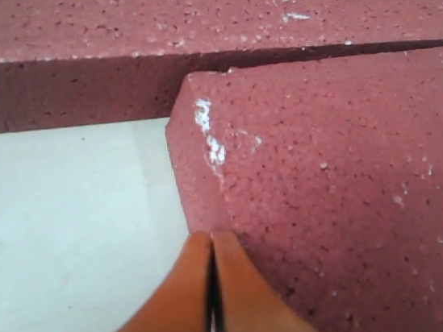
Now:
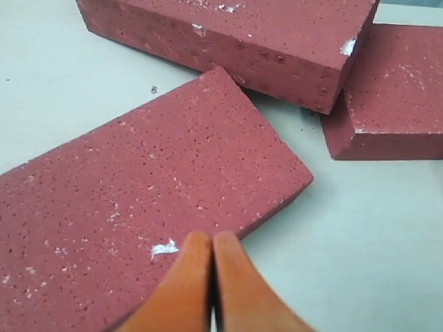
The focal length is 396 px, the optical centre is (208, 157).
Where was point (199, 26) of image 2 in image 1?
out of view
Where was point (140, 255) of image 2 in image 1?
out of view
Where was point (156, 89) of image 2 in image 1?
out of view
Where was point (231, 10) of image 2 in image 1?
out of view
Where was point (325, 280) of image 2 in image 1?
out of view
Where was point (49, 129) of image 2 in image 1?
out of view
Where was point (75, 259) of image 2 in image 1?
out of view
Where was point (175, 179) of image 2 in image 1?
out of view
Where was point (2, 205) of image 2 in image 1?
out of view
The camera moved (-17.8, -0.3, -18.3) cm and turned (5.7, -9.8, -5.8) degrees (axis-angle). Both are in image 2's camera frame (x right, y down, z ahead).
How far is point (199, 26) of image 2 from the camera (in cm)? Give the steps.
In image 1: out of view, so can't triangulate
Depth by eye ≈ 30.6 cm
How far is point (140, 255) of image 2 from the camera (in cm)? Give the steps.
In image 1: out of view, so can't triangulate
Depth by eye ≈ 24.8 cm
